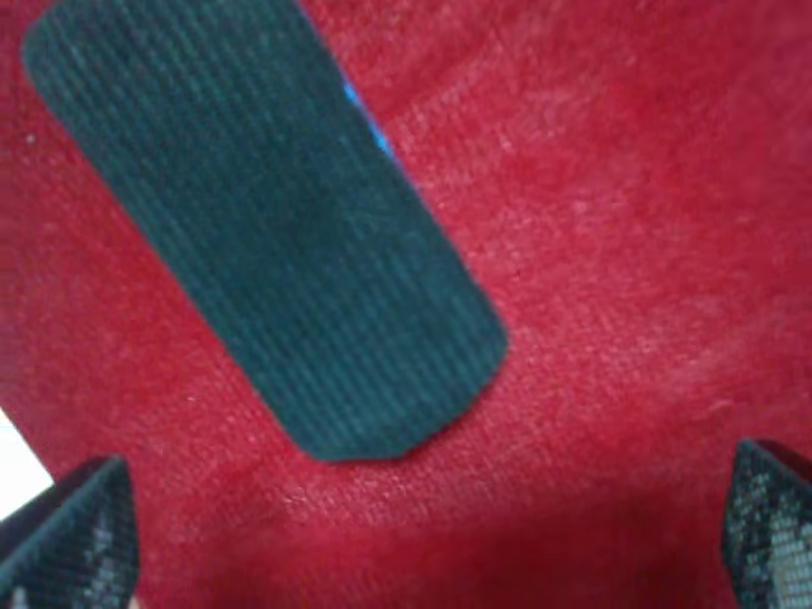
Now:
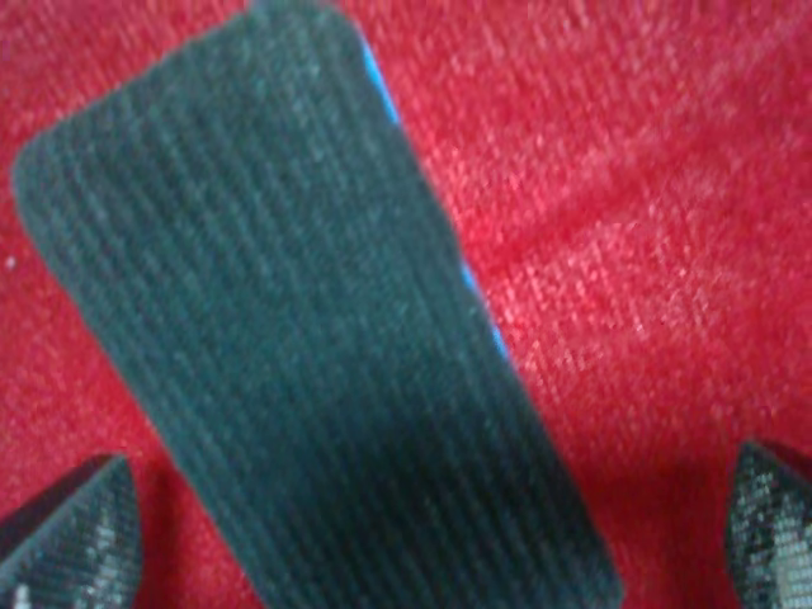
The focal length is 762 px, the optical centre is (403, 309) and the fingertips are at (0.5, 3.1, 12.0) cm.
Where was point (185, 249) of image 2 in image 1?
[139, 77]
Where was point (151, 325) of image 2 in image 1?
[125, 140]
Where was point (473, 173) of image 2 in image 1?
[360, 34]
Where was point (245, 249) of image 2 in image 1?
[179, 73]
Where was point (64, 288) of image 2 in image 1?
[64, 124]
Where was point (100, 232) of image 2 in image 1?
[83, 75]
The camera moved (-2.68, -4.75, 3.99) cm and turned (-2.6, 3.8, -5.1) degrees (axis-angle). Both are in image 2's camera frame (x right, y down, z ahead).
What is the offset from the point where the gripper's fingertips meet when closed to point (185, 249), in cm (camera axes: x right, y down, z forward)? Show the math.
In image 1: (139, 77)
Lens distortion: small
Corrected for the turn = (139, 77) rotated by (2.6, -3.8, 5.1) degrees = (101, 6)
Disparity in y = 6 - 249 = -243 px
Pixels from centre = 6 - 309 = -303 px
Depth = (focal length * move down - pixels from centre * move ahead) / disparity = (762 * (-4.75) - (-303) * 3.99) / (-243) = (-3619.5 - (-1208.97)) / (-243) = -2410.53 / (-243) = 9.9 cm
Right of the camera = (x - centre x) * depth / focal length = (185 - 403) * 9.9 / 762 = -2.8 cm
Down from the camera = (y - centre y) * depth / focal length = (249 - 309) * 9.9 / 762 = -0.8 cm
Offset = (right, down, depth) - fingertips = (-2.8, -0.8, 9.9) - (0.5, 3.1, 12.0) = (-3.3, -3.9, -2.1) cm
Between the fingers? no
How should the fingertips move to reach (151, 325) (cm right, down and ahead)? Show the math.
In image 1: (125, 140)
Lens distortion: small
Corrected for the turn = (125, 140) rotated by (2.6, -3.8, 5.1) degrees = (81, 71)
Disparity in y = 71 - 325 = -254 px
Pixels from centre = 71 - 309 = -238 px
Depth = (focal length * move down - pixels from centre * move ahead) / disparity = (762 * (-4.75) - (-238) * 3.99) / (-254) = (-3619.5 - (-949.62)) / (-254) = -2669.88 / (-254) = 10.5 cm
Right of the camera = (x - centre x) * depth / focal length = (151 - 403) * 10.5 / 762 = -3.5 cm
Down from the camera = (y - centre y) * depth / focal length = (325 - 309) * 10.5 / 762 = 0.2 cm
Offset = (right, down, depth) - fingertips = (-3.5, 0.2, 10.5) - (0.5, 3.1, 12.0) = (-4.0, -2.9, -1.5) cm
Between the fingers? no
